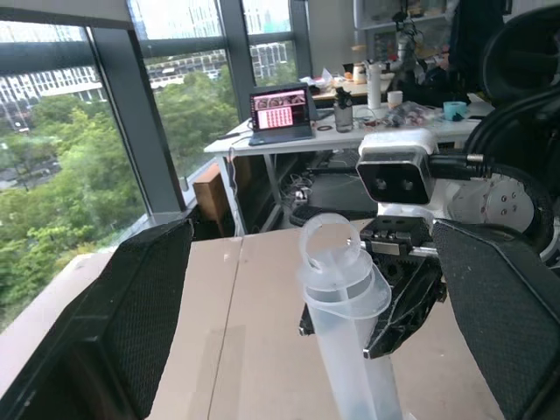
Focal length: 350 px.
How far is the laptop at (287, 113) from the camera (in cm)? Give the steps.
Actual size ≈ 26.5 cm
Opposite edges: (251, 119), (308, 111)
Apparent size = sqrt((308 - 251)^2 + (119 - 111)^2) = 58 px
Distance from the camera = focal length * actual size / apparent size = 350 * 26.5 / 58 = 159.9 cm
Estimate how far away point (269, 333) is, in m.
0.482
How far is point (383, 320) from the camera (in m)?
0.180
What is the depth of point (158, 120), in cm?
122.7
